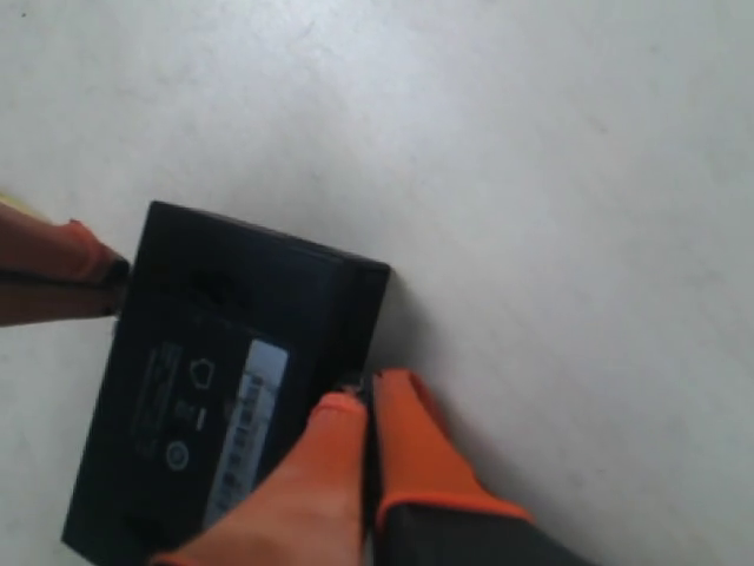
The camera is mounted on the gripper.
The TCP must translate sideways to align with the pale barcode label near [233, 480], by 25 millimeters left.
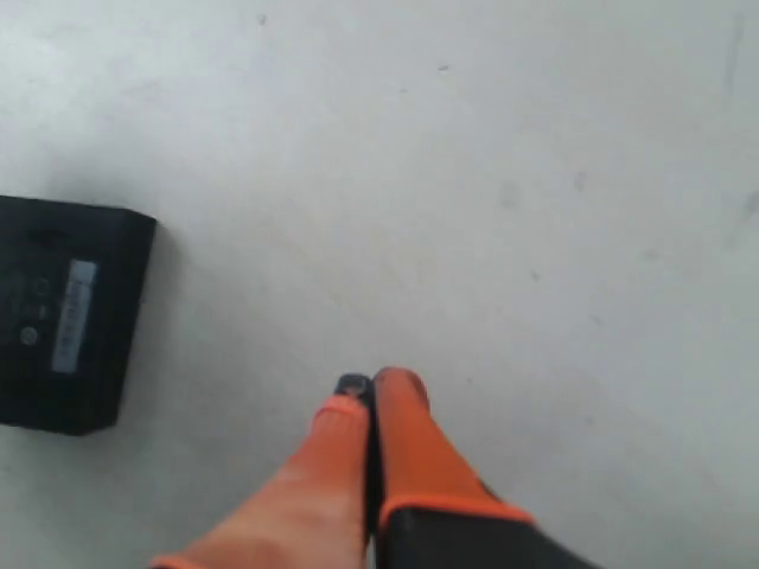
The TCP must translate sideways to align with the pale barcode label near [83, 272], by 99 millimeters left.
